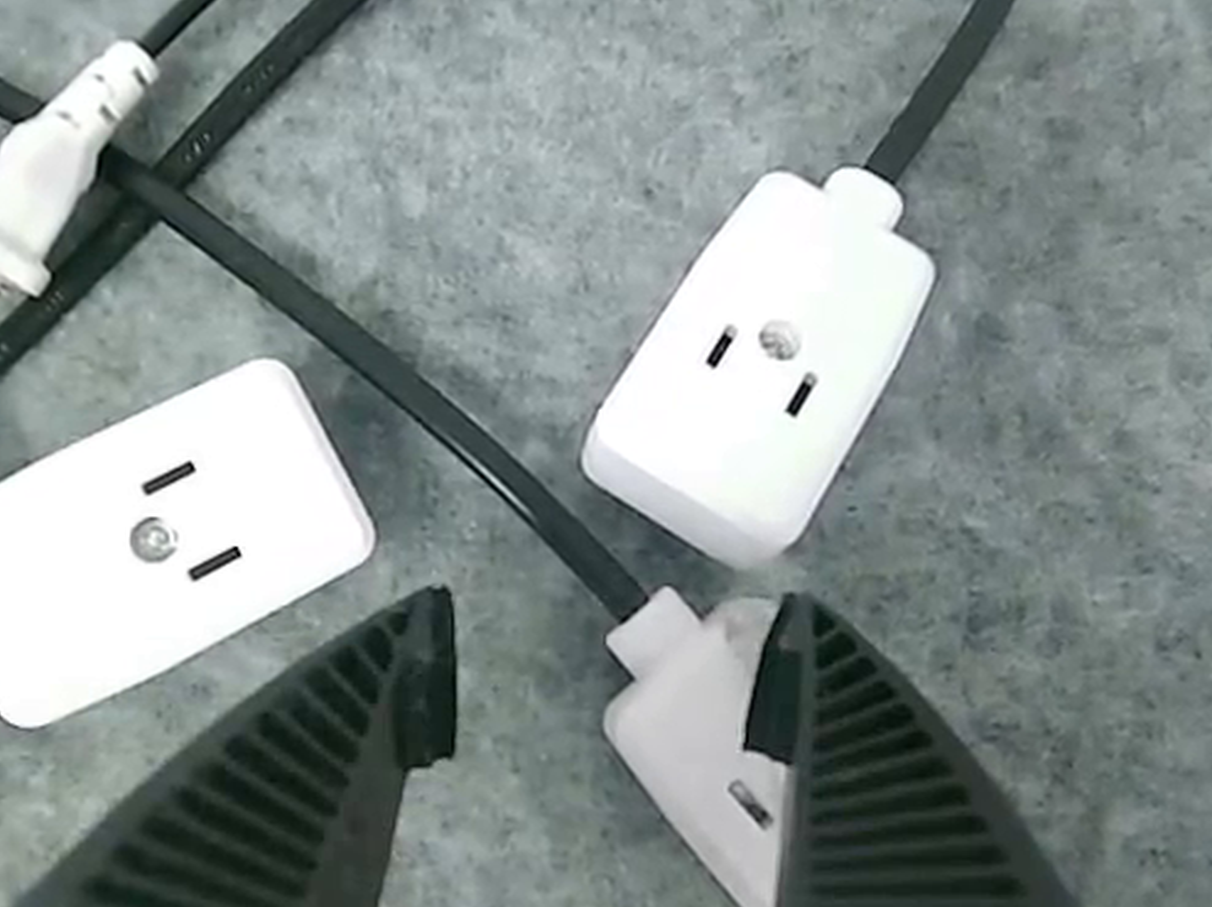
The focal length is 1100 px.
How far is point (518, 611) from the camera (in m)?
0.161
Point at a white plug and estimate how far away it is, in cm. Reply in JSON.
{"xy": [158, 535], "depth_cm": 13.8}
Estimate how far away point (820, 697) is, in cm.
11.1
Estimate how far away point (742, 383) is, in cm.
14.4
